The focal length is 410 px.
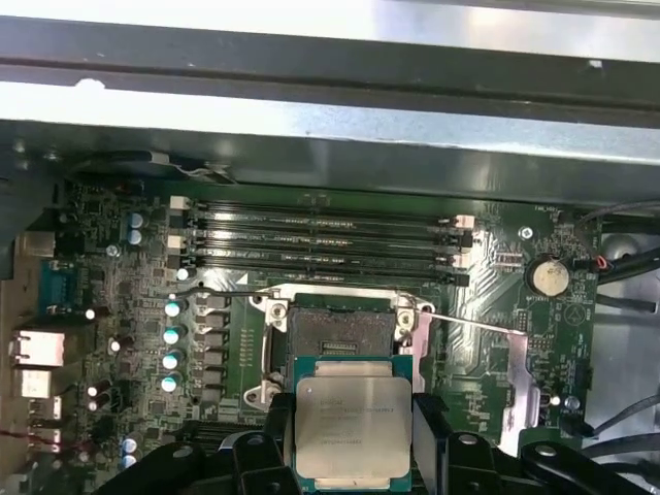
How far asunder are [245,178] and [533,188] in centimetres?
14.5

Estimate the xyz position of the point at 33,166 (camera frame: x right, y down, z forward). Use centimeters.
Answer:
(-12.3, -3.6, 16.9)

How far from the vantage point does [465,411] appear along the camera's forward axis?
0.763 feet

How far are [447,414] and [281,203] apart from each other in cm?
15.2

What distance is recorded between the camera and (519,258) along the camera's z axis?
22.9 centimetres

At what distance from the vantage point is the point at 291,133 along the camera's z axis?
0.253ft

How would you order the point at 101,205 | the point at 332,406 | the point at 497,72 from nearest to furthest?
the point at 497,72 < the point at 332,406 < the point at 101,205

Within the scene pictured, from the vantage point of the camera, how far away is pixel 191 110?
7.7cm

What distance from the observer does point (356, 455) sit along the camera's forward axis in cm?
15.2

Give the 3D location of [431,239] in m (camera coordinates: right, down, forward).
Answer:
(0.057, -0.008, 0.225)

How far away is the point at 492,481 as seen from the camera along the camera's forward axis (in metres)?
0.09

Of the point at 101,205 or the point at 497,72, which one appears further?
the point at 101,205

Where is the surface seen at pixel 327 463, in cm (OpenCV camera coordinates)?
(0.0, 7.9, 15.2)

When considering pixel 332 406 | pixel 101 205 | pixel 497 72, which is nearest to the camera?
pixel 497 72

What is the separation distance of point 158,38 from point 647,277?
290 mm

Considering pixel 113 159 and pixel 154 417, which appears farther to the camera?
pixel 154 417

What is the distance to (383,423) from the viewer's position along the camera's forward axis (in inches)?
6.01

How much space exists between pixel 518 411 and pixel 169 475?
148mm

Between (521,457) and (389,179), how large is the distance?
0.13m

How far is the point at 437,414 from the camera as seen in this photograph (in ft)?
0.46

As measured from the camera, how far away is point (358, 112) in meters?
0.08

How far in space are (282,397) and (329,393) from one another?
0.059 feet
